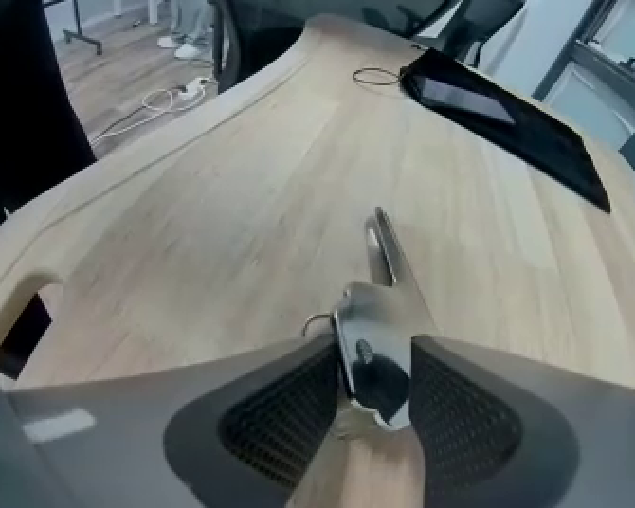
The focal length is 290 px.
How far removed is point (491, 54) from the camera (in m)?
1.306

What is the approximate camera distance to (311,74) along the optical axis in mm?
288

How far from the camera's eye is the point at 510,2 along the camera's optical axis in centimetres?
90.4

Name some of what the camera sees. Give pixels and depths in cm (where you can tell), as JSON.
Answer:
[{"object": "wooden table", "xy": [234, 215], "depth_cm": 17.2}, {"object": "metal clip", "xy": [370, 347]}]

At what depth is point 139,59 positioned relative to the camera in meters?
1.486

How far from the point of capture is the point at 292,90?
0.262m

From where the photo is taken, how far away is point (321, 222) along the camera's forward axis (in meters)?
0.179

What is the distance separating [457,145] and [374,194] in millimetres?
139

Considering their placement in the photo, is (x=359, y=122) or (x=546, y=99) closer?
(x=359, y=122)

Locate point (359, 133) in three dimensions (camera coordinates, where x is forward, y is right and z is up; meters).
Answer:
(0.238, 0.035, 0.107)

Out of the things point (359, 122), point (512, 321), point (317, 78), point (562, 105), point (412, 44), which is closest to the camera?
point (512, 321)

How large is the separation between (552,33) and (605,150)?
1.205m

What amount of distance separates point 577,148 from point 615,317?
324 millimetres

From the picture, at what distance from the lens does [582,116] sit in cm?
83.6

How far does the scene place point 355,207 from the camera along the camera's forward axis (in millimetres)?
190

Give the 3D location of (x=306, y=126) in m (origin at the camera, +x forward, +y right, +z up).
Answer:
(0.232, -0.013, 0.109)

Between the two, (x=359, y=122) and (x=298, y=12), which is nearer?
(x=359, y=122)

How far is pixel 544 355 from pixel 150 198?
264 millimetres
